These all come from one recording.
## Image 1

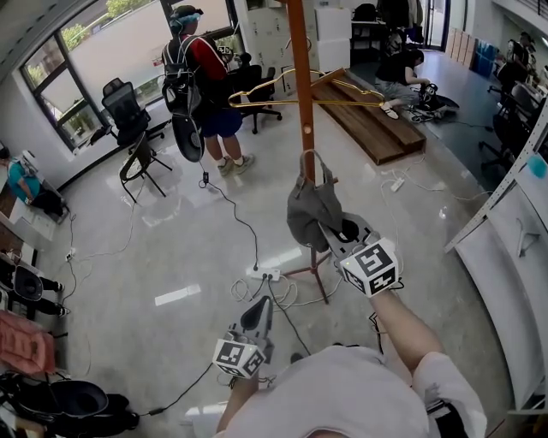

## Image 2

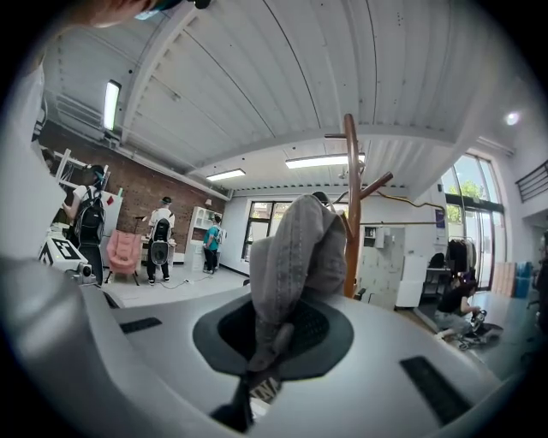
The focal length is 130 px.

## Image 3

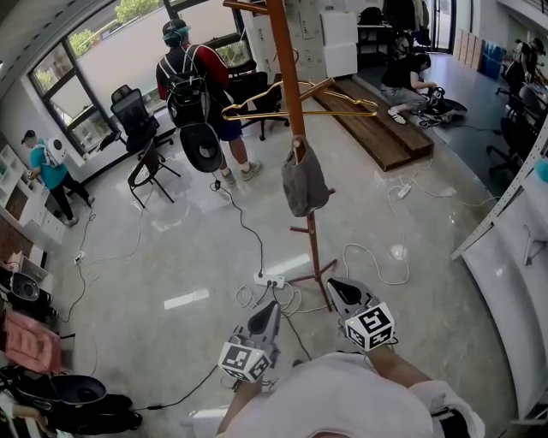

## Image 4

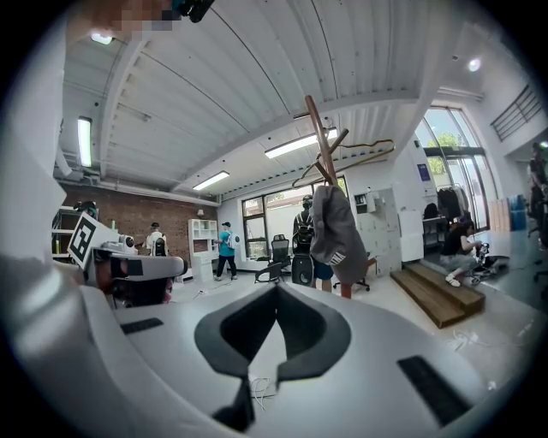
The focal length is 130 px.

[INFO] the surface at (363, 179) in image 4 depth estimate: 2.85 m
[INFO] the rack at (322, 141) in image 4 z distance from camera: 0.40 m
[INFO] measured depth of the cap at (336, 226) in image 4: 0.30 m
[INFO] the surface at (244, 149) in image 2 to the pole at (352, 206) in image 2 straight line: 2.32 m
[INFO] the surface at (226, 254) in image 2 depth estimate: 4.40 m
